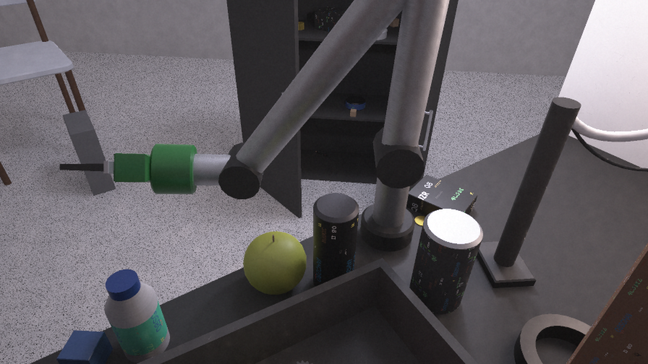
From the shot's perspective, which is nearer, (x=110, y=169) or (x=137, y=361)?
(x=137, y=361)

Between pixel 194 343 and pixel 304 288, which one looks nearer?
pixel 194 343

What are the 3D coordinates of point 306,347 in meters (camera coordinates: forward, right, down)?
(0.469, -0.020, 0.189)

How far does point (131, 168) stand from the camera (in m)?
0.545

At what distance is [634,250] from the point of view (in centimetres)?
60.8

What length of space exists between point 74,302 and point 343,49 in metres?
1.303

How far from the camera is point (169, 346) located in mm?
470

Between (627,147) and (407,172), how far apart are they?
0.562m

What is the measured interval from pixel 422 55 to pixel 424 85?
0.116 ft

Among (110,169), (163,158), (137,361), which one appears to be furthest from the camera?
(163,158)

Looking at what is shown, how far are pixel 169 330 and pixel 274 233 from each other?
167 mm

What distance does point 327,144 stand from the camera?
2041 mm

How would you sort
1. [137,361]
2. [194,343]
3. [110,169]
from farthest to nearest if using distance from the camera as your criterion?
[110,169] → [137,361] → [194,343]

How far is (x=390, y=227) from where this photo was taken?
586mm

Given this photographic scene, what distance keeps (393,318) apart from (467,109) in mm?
2243

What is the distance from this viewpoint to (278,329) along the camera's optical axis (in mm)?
440

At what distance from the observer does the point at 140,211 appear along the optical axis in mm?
1676

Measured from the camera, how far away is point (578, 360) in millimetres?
311

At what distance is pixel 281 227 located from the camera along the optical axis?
1617mm

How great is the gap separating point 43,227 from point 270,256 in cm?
150.5

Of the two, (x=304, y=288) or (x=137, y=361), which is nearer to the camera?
(x=137, y=361)

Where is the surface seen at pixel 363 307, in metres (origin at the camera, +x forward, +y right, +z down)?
(0.504, 0.048, 0.154)

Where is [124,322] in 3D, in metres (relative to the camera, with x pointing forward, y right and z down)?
(0.409, -0.200, 0.140)
